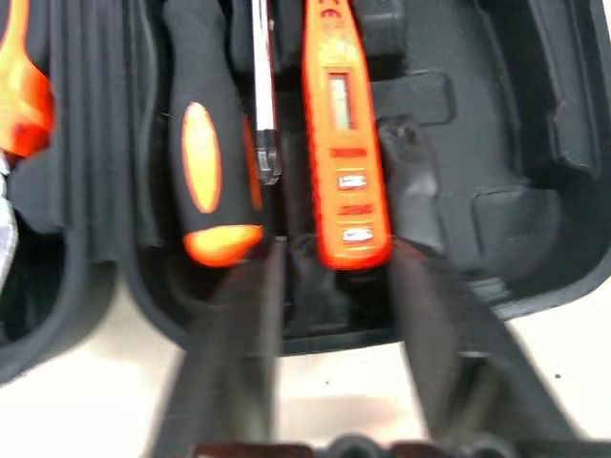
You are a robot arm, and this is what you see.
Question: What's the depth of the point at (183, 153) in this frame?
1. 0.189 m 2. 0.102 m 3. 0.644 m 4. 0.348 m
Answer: 2

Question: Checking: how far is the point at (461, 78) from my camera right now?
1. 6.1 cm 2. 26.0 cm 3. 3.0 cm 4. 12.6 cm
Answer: 4

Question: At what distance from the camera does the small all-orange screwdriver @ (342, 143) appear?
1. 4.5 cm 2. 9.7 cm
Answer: 2

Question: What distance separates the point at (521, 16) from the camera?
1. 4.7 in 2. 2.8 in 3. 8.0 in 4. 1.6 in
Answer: 1

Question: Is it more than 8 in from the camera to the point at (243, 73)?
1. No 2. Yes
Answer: 1

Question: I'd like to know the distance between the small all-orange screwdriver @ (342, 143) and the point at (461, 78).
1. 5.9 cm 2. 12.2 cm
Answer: 1

